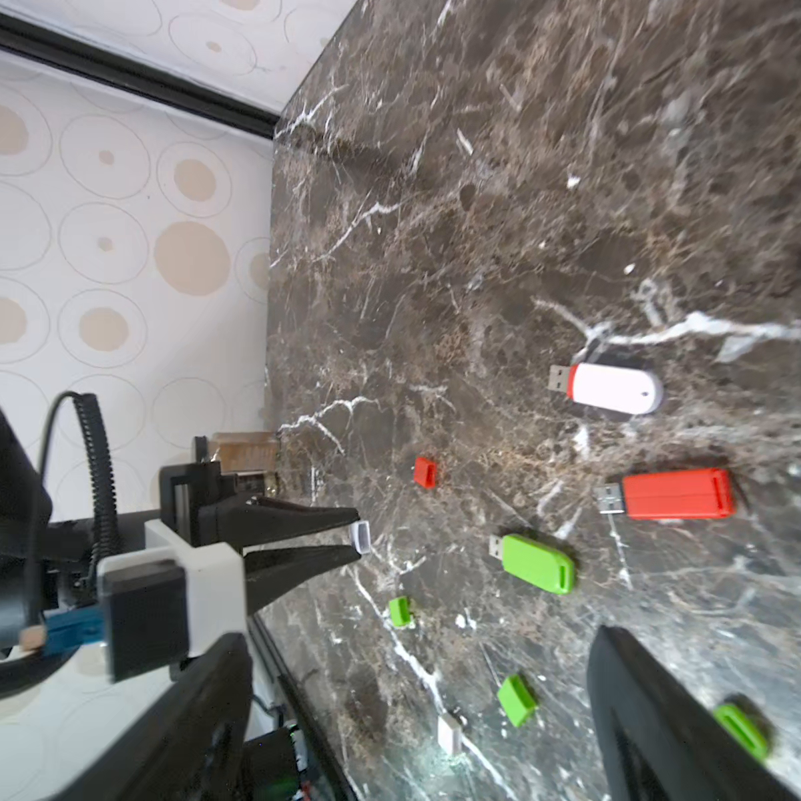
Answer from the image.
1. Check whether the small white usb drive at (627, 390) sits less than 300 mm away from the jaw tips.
Yes
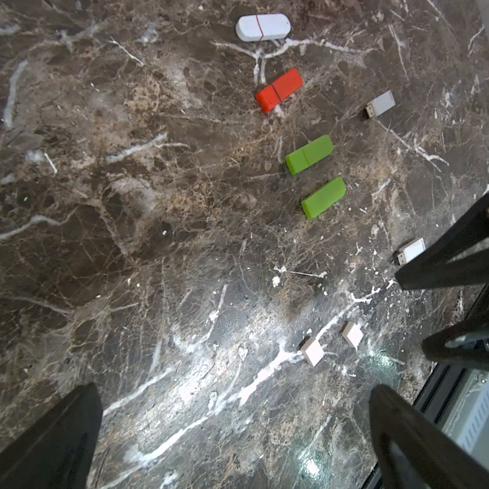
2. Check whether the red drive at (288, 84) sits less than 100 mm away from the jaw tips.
No
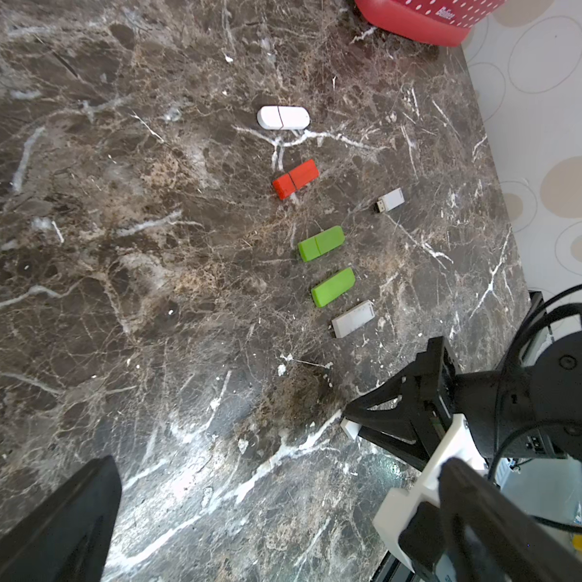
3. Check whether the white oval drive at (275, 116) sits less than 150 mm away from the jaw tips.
No
